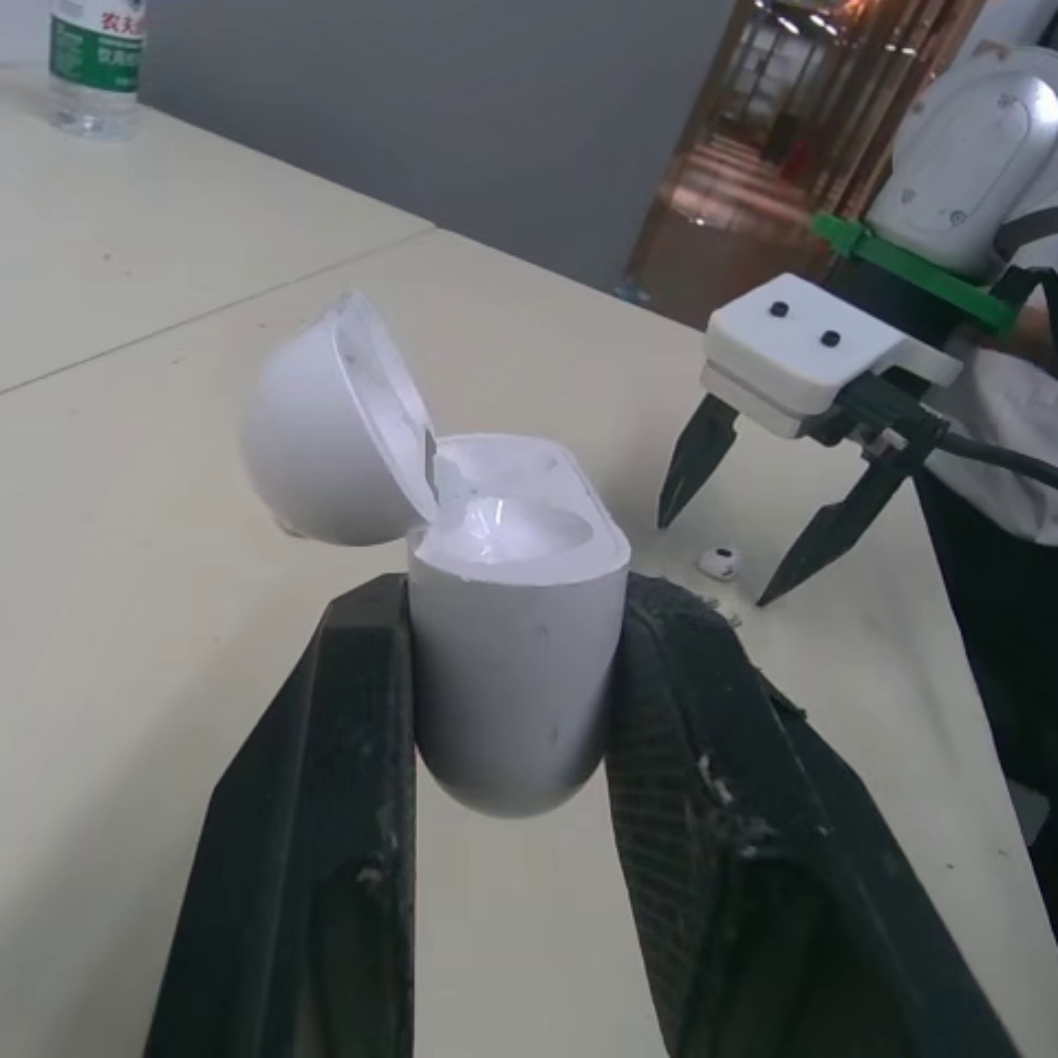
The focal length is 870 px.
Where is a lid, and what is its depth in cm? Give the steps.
Pixel: (338, 430)
Opposite edges: (288, 343), (387, 540)
Span in pixels = √((387 - 288)² + (540 - 343)²) = 220 px
Actual span ≈ 2.0 cm
Depth = focal length × actual span / span in pixels = 870 × 2.0 / 220 = 7.9 cm
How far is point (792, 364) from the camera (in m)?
0.257
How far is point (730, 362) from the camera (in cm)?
27.1
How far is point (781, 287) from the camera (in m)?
0.279
